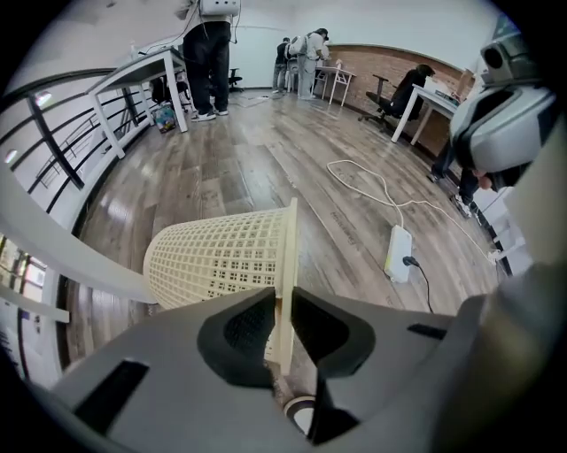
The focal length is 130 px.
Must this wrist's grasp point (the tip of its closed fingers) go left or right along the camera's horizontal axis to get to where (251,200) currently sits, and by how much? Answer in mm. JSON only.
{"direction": "left", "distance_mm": 128}

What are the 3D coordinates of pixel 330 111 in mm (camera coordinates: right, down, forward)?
(732, -1779, 1658)

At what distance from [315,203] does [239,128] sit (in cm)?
92.2

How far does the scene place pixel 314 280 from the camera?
0.347m

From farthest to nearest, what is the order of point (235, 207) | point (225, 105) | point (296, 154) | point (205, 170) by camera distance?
point (225, 105)
point (296, 154)
point (205, 170)
point (235, 207)

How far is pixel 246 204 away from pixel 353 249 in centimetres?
40.3

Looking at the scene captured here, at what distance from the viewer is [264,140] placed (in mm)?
786

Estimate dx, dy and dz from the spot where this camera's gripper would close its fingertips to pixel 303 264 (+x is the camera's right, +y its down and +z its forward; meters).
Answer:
(0.049, 0.062, 0.260)

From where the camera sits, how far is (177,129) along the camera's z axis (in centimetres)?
95.6

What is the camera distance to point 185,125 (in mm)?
864

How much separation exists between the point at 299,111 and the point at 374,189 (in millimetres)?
1466

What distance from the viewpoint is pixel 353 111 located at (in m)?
2.027

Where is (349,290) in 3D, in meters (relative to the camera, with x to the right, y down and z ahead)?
(0.188, 0.191, 0.334)

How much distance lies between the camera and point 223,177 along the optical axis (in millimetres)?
549

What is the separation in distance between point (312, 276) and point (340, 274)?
0.288ft

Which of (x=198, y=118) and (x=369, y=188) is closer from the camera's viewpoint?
(x=369, y=188)

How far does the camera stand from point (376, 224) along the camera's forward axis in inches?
18.73

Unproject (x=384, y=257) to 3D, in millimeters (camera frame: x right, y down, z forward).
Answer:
(355, 117, 398)

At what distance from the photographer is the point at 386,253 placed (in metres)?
0.406

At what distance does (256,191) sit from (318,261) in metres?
0.346

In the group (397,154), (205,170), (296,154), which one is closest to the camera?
(205,170)

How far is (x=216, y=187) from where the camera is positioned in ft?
1.679

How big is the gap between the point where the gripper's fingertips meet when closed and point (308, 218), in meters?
0.369

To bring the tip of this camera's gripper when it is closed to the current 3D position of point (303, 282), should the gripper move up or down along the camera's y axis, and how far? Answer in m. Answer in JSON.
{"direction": "down", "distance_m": 0.107}

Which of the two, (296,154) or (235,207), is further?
(296,154)

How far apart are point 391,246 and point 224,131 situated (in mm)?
1261

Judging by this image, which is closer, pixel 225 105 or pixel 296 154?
pixel 296 154
